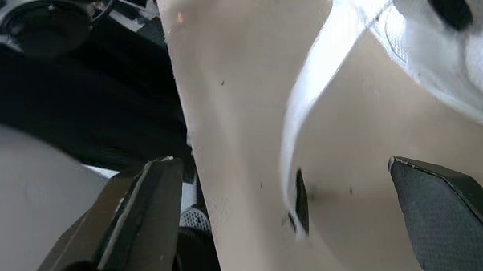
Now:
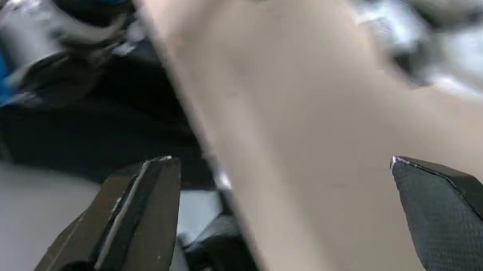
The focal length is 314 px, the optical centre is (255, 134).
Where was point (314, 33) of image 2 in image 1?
[303, 20]
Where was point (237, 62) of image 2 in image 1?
[223, 40]
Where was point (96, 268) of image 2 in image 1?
on the gripper
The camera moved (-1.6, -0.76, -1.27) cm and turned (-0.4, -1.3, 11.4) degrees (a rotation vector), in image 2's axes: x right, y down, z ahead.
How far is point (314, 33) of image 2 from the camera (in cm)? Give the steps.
In image 1: (303, 20)
Lens distortion: small
Corrected for the turn = (303, 20) rotated by (0.4, 1.3, -11.4) degrees = (287, 9)
Parallax in x = 287 - 314 = -27 px
Pixels from centre = 287 - 255 = 32 px
Depth = (focal length * move right - pixels from centre * move ahead) / parallax = (314 * (-1.6) - 32 * (-1.27)) / (-27) = (-502.4 - (-40.64)) / (-27) = -461.76 / (-27) = 17.1 cm
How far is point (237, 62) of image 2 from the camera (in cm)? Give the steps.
In image 1: (223, 40)
Lens distortion: small
Corrected for the turn = (223, 40) rotated by (0.4, 1.3, -11.4) degrees = (212, 45)
Parallax in x = 212 - 237 = -25 px
Pixels from centre = 212 - 255 = -43 px
Depth = (focal length * move right - pixels from centre * move ahead) / parallax = (314 * (-1.6) - (-43) * (-1.27)) / (-25) = (-502.4 - 54.61) / (-25) = -557.01 / (-25) = 22.3 cm
